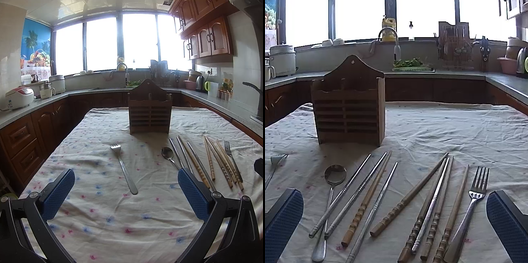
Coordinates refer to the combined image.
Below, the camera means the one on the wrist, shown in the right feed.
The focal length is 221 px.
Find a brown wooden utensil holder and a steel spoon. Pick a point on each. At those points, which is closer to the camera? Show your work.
Brown wooden utensil holder: at (350, 107), depth: about 43.0 cm
Steel spoon: at (335, 174), depth: about 32.8 cm
Comparison: 32.8 < 43.0
Answer: steel spoon
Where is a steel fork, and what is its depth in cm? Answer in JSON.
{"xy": [266, 185], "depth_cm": 29.8}
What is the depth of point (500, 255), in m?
0.173
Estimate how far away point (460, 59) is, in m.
1.691
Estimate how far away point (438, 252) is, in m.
0.185
